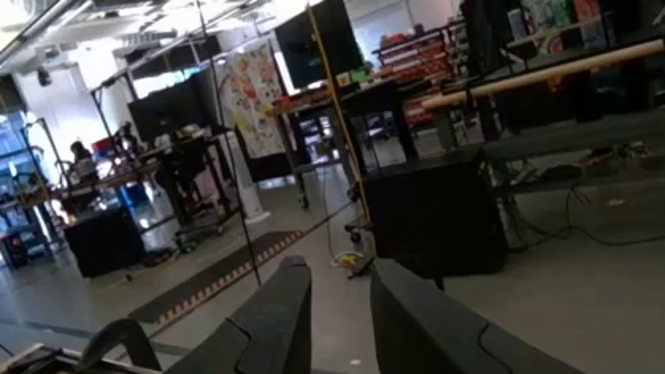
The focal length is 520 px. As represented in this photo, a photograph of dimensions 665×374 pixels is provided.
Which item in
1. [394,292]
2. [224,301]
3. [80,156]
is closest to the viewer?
[394,292]

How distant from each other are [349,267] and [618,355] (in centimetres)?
167.4

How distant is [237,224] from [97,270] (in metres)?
1.344

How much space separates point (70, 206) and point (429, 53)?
146.83 inches

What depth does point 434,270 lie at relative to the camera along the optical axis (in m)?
2.575

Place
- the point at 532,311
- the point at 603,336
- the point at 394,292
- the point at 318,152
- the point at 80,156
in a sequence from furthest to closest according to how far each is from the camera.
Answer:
1. the point at 80,156
2. the point at 318,152
3. the point at 532,311
4. the point at 603,336
5. the point at 394,292

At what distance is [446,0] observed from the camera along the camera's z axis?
17.627ft

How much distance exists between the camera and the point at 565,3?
238.8 centimetres

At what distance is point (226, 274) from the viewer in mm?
3602

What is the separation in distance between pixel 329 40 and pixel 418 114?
757 mm

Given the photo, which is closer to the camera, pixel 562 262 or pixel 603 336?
pixel 603 336

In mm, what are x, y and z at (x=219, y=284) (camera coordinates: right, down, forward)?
(-769, 663, 3449)

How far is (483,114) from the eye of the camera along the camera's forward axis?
2707 millimetres

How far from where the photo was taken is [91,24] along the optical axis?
532.6 centimetres

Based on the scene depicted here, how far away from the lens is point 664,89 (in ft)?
7.346

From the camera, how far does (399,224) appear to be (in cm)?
266.5

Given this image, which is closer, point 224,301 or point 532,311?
point 532,311

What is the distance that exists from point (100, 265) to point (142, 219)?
0.635m

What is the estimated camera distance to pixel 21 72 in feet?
17.175

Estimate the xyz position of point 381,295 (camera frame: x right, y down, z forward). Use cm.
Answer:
(0.9, 2.0, 9.7)

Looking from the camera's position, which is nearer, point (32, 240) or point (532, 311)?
point (532, 311)

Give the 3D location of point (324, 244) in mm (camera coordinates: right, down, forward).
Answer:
(-63, 414, 3683)

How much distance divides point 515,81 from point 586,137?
0.400 metres
